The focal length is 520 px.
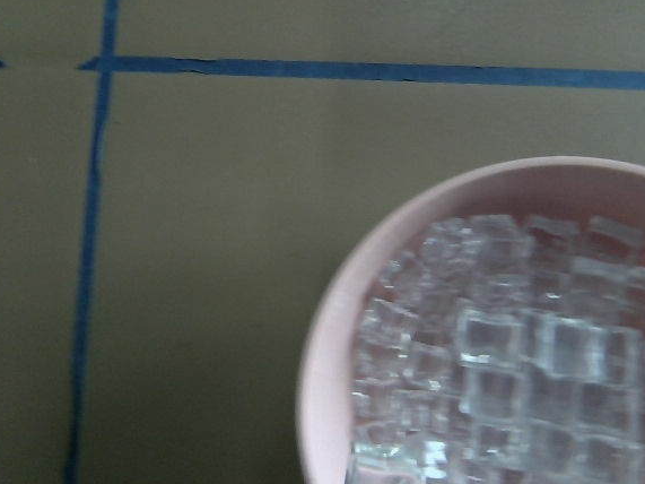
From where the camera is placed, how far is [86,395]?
33.0 centimetres

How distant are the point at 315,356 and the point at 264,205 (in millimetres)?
129

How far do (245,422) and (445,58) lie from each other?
9.61 inches

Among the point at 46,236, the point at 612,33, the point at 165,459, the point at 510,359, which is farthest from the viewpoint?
the point at 46,236

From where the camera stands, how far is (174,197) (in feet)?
1.072

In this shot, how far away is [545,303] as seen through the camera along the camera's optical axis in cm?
23.4

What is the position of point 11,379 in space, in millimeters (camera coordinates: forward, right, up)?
(340, -201, -89)

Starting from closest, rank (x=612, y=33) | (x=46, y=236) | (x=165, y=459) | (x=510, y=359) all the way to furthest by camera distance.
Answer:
(x=510, y=359) < (x=612, y=33) < (x=165, y=459) < (x=46, y=236)

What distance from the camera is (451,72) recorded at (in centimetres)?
30.1

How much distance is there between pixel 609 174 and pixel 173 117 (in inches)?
9.75

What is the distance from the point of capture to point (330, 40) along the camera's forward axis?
0.315 m

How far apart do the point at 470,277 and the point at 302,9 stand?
194 millimetres

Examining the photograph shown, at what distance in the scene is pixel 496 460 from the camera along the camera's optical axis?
0.236m

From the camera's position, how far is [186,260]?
1.060 ft

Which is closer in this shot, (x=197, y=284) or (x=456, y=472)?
(x=456, y=472)

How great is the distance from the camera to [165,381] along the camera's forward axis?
0.321 metres

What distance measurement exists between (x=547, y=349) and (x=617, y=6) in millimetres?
198

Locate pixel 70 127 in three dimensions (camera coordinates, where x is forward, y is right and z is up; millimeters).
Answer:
(342, -163, 74)

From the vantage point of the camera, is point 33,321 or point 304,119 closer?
point 304,119

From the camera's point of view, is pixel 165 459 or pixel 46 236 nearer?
pixel 165 459

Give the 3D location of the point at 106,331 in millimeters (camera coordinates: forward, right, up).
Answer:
(330, -136, -57)

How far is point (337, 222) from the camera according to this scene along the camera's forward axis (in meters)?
0.308

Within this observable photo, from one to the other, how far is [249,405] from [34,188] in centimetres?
19.8
